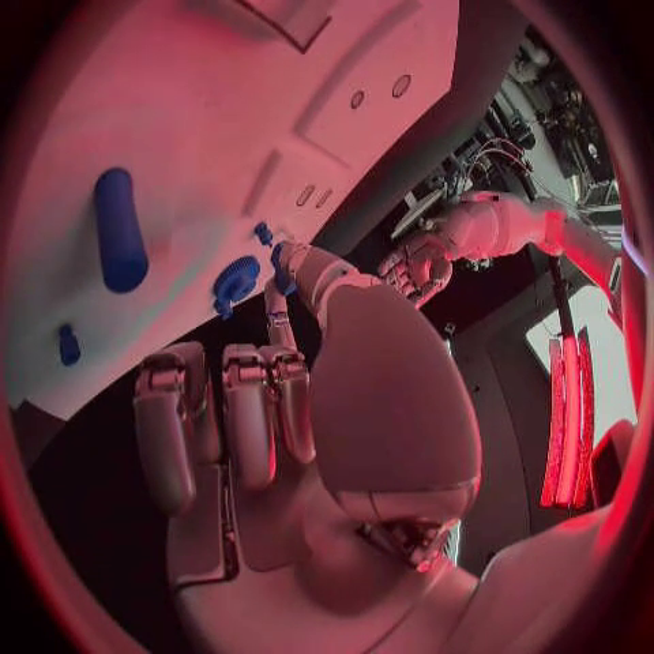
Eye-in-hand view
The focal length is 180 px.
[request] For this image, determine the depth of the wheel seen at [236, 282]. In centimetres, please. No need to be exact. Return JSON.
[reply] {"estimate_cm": 19}
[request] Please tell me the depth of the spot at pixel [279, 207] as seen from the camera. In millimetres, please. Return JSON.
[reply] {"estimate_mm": 152}
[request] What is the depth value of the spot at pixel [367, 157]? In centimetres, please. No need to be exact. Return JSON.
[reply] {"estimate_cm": 18}
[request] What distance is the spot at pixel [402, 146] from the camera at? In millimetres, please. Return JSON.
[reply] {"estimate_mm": 206}
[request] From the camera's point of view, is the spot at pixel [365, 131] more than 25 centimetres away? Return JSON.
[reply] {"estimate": false}
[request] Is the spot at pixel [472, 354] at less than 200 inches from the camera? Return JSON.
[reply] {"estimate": true}
